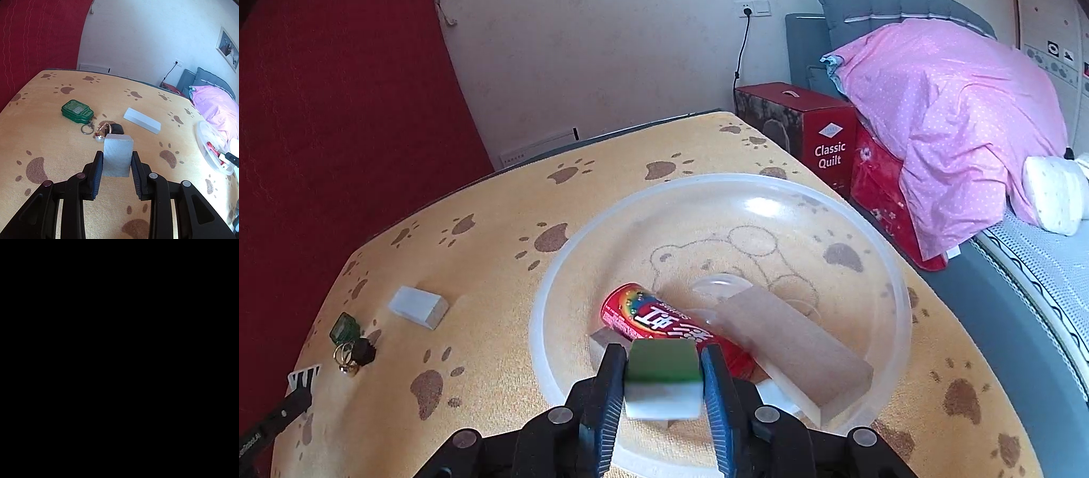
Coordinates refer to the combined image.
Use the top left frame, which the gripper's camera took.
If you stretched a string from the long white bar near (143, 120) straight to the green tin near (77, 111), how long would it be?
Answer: 14 cm.
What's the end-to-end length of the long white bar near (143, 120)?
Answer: 9 cm.
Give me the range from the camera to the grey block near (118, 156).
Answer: 11 cm.
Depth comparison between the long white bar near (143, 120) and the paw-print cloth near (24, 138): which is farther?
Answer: The long white bar.
